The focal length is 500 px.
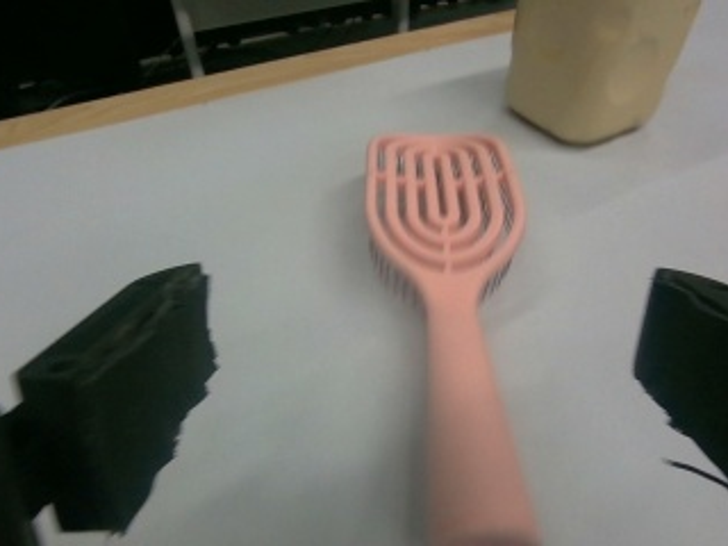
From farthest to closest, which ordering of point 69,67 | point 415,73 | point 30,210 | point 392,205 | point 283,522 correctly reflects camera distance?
point 69,67
point 415,73
point 30,210
point 392,205
point 283,522

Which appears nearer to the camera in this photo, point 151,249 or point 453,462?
point 453,462

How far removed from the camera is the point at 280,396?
19.5 centimetres

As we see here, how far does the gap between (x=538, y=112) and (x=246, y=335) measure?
0.775 ft

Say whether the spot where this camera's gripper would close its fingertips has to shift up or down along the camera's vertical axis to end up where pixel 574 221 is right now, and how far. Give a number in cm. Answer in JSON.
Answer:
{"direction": "up", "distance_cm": 3.5}

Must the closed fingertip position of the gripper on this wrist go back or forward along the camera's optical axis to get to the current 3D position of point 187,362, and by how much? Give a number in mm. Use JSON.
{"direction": "back", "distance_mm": 30}

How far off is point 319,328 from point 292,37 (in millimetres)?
2123

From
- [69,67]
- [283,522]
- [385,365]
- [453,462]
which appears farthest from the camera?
[69,67]

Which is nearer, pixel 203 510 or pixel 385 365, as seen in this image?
pixel 203 510

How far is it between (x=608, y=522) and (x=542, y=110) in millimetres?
248

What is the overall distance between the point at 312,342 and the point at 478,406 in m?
0.084

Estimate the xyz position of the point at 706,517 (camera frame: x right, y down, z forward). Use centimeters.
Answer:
(11.2, 8.0, 15.7)

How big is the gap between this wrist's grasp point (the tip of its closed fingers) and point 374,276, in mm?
128

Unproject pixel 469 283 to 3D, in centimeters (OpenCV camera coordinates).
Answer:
(4.3, 0.4, 20.1)

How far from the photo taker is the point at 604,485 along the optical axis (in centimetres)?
16.5

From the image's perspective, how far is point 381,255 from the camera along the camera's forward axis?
0.718 ft

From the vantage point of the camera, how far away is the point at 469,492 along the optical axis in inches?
5.21

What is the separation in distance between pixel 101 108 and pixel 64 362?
0.428 meters

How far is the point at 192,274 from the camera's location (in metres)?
0.090

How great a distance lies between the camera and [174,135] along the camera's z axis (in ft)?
1.133

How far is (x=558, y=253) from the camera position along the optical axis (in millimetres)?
247

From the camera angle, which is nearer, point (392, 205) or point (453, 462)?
point (453, 462)

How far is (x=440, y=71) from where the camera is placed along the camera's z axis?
1.332 ft

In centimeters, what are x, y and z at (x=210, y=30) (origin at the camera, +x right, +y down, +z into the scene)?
(-49.1, -77.7, 159.1)

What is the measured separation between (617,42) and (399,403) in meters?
0.228

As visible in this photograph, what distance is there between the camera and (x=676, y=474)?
0.167 meters

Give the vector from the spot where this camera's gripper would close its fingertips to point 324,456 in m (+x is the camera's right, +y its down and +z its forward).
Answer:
(-0.027, 0.058, 0.064)
